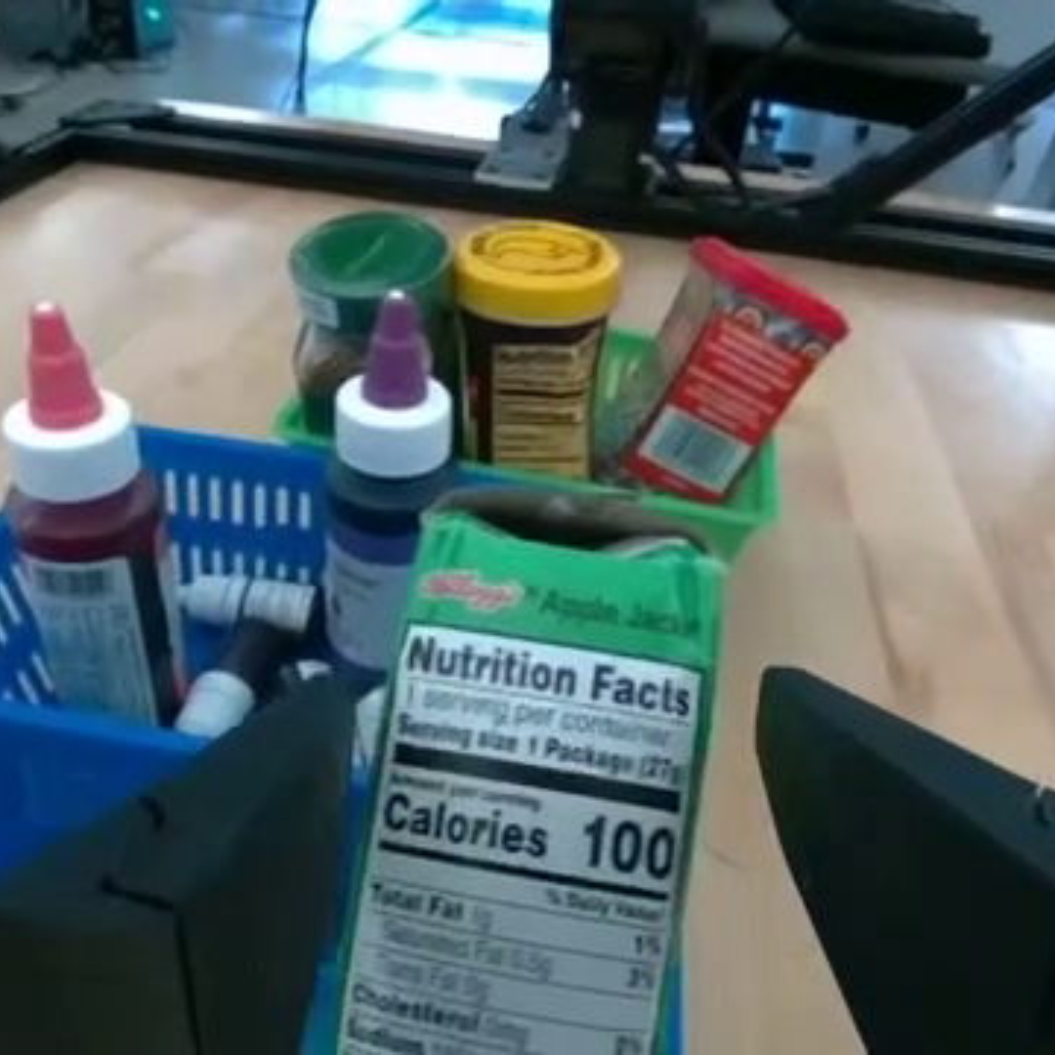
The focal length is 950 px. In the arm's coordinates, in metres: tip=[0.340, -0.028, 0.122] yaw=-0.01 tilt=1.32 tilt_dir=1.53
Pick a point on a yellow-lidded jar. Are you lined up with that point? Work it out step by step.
Yellow-lidded jar: at (534, 268)
Where the gripper would land if lowered vertically: (549, 702)
Error right in the image ~ 0.010 m
Error up in the image ~ 0.176 m
Image right, in the arm's axes = (cos(yaw), sin(yaw)) = (cos(-0.01), sin(-0.01)) = (1.000, -0.010)
Image up, in the arm's axes = (-sin(yaw), cos(yaw)) = (0.010, 1.000)
Move = error right * image right + error up * image up = 0.010 * (1.000, -0.010) + 0.176 * (0.010, 1.000) = (0.012, 0.176) m
Target = tip + move = (0.340, -0.028) + (0.012, 0.176) = (0.352, 0.148) m
Distance to move = sqrt(0.012**2 + 0.176**2) = 0.176 m
Lined up (within 0.02 m)? 0.176 >= 0.02, so no
